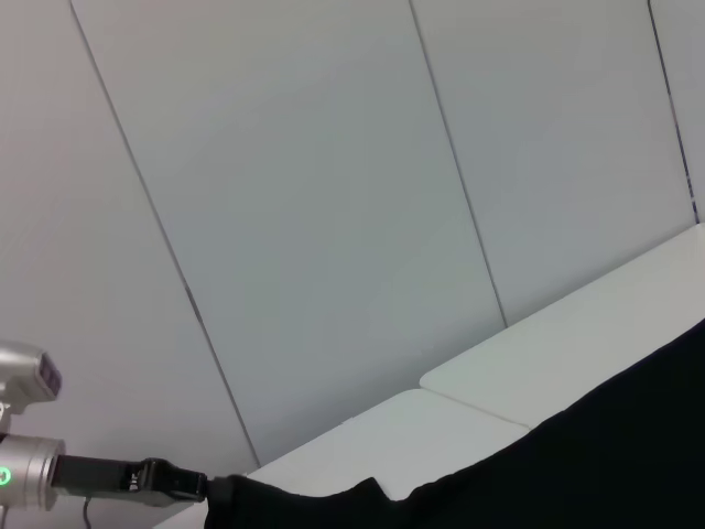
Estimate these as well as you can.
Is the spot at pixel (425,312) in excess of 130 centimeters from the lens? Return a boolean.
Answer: False
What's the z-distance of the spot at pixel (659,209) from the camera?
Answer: Roughly 102.6 centimeters.
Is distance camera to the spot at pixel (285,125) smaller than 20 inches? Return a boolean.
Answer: False
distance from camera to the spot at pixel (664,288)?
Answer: Roughly 87.0 centimeters.
